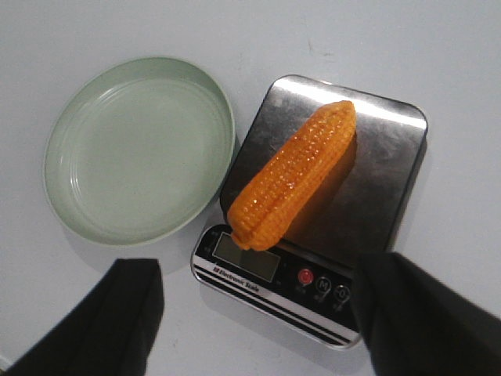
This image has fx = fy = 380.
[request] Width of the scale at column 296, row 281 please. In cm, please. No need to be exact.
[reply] approx. 14 centimetres
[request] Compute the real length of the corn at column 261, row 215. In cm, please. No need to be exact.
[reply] approx. 13 centimetres
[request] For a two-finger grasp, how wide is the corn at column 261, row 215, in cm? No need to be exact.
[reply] approx. 4 centimetres
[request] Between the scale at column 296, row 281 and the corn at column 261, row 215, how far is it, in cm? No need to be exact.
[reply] approx. 7 centimetres
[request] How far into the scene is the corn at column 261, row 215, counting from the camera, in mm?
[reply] approx. 269 millimetres
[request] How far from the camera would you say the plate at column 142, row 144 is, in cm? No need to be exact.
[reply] approx. 39 centimetres
